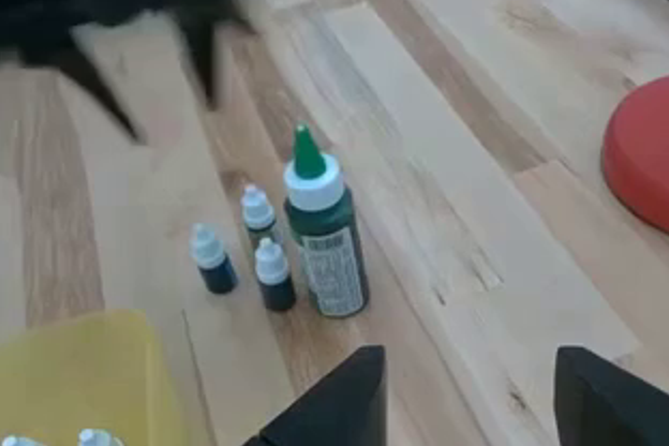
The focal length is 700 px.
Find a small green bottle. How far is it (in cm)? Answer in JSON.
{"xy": [320, 204], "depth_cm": 33.3}
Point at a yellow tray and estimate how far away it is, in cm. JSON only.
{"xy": [76, 376], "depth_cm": 33.1}
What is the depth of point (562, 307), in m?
0.386
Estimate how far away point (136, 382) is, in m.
0.339
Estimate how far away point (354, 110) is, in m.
0.523
